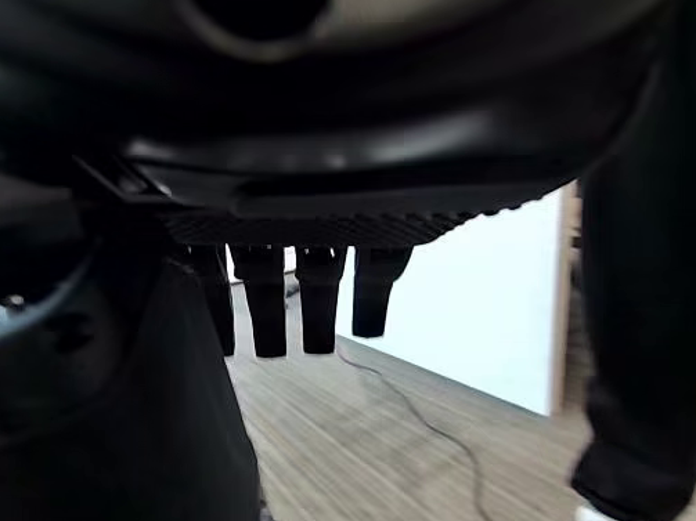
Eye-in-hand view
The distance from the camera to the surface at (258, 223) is 2.7 in.
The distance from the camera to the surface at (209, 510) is 2.2 in.
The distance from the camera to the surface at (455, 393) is 47.9 in.
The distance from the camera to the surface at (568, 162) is 2.2 in.
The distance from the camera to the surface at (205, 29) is 1.6 in.
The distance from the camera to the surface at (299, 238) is 3.1 in.
